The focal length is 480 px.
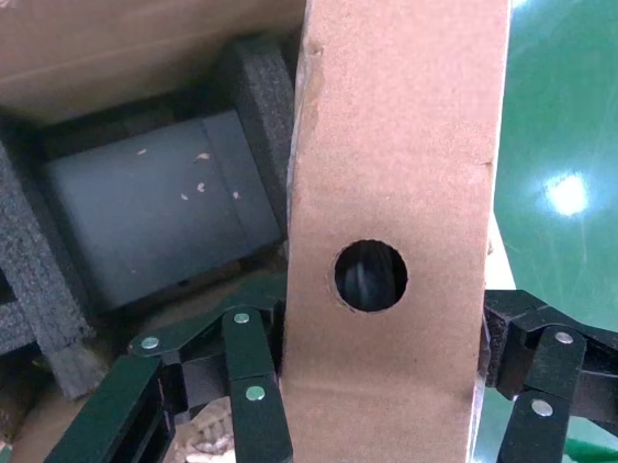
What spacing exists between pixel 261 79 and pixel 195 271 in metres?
0.227

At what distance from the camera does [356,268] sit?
4.67 inches

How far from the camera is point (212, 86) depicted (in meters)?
0.577

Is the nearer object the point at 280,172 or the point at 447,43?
the point at 447,43

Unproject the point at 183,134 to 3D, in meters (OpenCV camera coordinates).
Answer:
(-0.139, -0.108, 0.547)

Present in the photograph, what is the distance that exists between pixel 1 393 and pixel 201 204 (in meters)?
0.263

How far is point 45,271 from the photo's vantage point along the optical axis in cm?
41.9

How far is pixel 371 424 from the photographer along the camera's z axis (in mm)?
117

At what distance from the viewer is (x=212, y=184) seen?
1.828ft

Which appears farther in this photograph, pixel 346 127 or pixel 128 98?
pixel 128 98

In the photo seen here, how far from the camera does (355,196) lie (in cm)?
11.4

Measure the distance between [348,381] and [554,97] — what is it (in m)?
0.646

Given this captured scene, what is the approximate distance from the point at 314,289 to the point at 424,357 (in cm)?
3.2

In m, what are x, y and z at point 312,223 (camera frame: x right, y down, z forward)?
(0.001, -0.002, 0.116)

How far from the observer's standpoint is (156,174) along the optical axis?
540 millimetres

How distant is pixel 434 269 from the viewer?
0.113 m
